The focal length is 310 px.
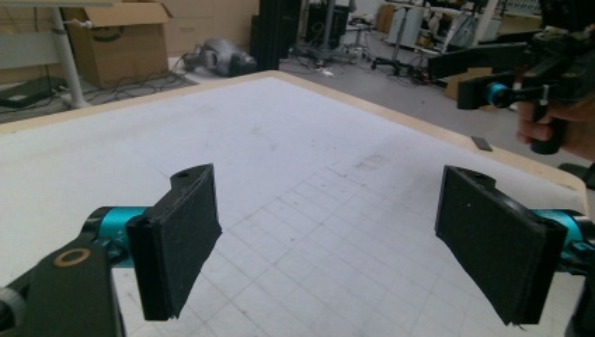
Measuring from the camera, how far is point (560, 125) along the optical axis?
28.7cm

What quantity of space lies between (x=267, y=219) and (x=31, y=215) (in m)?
0.18

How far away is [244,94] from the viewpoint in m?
0.50

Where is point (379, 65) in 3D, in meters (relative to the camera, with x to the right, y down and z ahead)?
(0.983, -1.242, 3.654)

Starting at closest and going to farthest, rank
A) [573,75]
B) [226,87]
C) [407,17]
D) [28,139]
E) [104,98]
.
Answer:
[573,75], [28,139], [226,87], [104,98], [407,17]

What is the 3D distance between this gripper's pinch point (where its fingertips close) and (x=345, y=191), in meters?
0.19

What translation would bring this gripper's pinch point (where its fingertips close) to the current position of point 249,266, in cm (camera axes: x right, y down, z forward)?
(-4.4, 6.1, 10.0)

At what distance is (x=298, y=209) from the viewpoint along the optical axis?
0.888ft

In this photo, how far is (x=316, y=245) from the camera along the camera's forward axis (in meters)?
0.24

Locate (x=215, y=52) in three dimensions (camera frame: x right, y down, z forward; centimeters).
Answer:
(-65.0, -91.5, 239.7)

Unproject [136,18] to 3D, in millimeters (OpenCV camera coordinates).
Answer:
(-1082, -1006, 2031)

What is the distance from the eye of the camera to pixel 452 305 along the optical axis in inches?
8.10

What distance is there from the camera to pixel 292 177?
312 mm

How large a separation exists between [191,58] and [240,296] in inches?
103.10

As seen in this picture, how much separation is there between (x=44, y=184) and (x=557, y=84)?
418mm

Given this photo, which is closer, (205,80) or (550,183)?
(550,183)

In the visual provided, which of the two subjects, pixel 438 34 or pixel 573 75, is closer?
pixel 573 75

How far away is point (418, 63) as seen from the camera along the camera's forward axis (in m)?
3.47

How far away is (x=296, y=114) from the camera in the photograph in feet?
1.48

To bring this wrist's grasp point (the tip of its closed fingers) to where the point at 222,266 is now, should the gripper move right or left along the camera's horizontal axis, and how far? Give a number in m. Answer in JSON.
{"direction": "left", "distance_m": 0.062}

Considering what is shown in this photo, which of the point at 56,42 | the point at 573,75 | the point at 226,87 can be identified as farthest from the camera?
the point at 56,42

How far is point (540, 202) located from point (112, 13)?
238.9 centimetres

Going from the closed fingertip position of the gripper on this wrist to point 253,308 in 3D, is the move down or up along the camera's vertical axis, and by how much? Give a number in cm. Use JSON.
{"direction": "down", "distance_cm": 7.9}

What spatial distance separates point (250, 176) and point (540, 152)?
0.30 metres

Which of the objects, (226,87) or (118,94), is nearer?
(226,87)

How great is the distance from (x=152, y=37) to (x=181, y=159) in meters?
2.30

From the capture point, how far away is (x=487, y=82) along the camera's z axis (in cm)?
23.5
